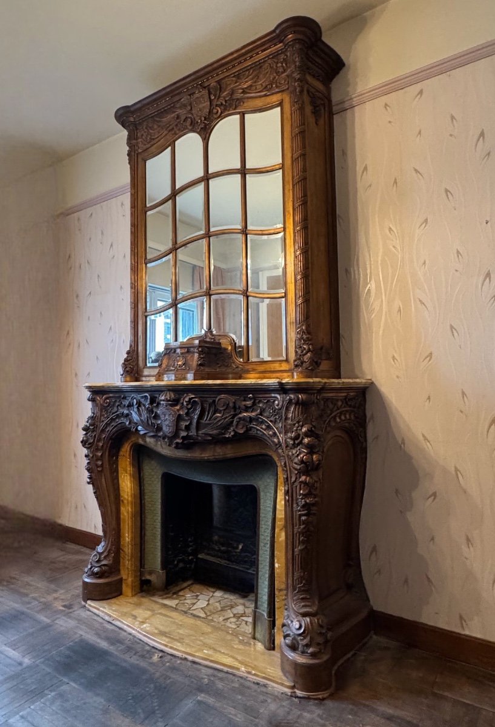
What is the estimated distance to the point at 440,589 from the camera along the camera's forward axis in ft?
5.45

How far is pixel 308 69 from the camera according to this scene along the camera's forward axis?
1.78m

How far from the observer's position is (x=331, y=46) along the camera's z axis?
1.97 metres

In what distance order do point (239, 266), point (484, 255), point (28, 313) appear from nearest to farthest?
point (484, 255) → point (239, 266) → point (28, 313)

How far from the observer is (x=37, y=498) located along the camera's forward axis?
3018 mm

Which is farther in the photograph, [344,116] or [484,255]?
[344,116]

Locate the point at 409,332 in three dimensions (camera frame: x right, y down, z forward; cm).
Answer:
(66, -13, 176)

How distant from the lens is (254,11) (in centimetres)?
188

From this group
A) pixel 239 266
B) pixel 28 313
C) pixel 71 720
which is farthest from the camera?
pixel 28 313

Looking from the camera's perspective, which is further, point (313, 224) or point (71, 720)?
point (313, 224)

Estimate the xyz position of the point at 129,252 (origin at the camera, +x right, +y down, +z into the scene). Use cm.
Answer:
(-73, -69, 269)

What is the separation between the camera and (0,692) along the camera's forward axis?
1.47 m

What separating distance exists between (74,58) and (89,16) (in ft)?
0.98

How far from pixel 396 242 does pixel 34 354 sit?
2521 mm

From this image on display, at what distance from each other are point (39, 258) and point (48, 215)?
33 cm

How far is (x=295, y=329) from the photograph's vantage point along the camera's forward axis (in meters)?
1.72

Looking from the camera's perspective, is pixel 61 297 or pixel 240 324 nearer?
pixel 240 324

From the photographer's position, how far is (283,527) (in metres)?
1.63

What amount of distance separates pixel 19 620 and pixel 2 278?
2.16 metres

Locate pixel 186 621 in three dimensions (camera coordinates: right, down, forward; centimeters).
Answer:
(-26, 111, 187)

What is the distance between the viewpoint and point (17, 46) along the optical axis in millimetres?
2055

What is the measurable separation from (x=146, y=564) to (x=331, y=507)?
1070 millimetres

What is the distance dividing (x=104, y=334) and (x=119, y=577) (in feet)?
4.76
